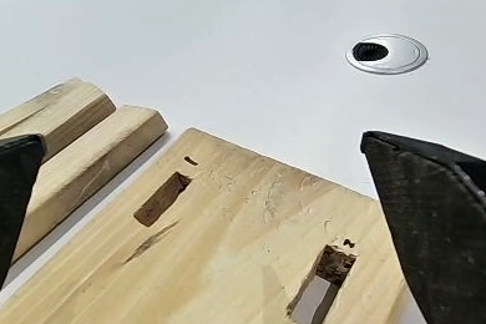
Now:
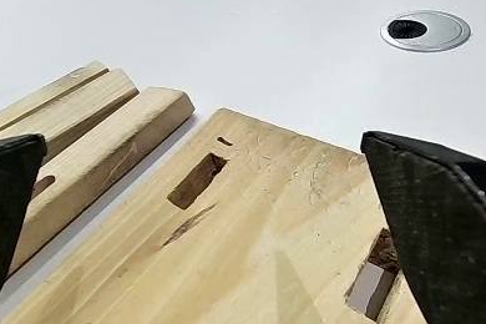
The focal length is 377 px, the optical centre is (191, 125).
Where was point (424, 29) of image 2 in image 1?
[385, 52]
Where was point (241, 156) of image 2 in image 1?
[204, 175]
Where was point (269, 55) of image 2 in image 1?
[241, 74]
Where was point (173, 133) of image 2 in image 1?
[145, 152]
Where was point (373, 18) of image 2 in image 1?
[340, 40]
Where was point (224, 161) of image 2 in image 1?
[189, 180]
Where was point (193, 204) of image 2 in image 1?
[157, 222]
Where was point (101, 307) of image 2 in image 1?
[65, 320]
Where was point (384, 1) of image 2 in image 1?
[352, 24]
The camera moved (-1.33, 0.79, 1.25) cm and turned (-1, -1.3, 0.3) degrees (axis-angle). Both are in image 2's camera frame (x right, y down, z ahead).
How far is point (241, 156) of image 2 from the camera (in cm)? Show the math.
Same point in image 1: (204, 175)
Lens distortion: small
With the camera's turn undone = (204, 175) rotated by (1, 1.3, -0.3) degrees = (213, 168)
Parallax in x = 213 - 241 = -28 px
Pixels from centre = 213 - 191 = 22 px
Depth = (focal length * move right - pixels from centre * move ahead) / parallax = (377 * (-1.33) - 22 * 1.25) / (-28) = (-501.41 - 27.5) / (-28) = -528.91 / (-28) = 18.9 cm
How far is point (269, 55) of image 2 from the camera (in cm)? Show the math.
Same point in image 1: (241, 74)
Lens distortion: small
With the camera's turn undone = (241, 74) rotated by (1, 1.3, -0.3) degrees = (250, 67)
Parallax in x = 250 - 269 = -19 px
Pixels from centre = 250 - 191 = 59 px
Depth = (focal length * move right - pixels from centre * move ahead) / parallax = (377 * (-1.33) - 59 * 1.25) / (-19) = (-501.41 - 73.75) / (-19) = -575.16 / (-19) = 30.3 cm
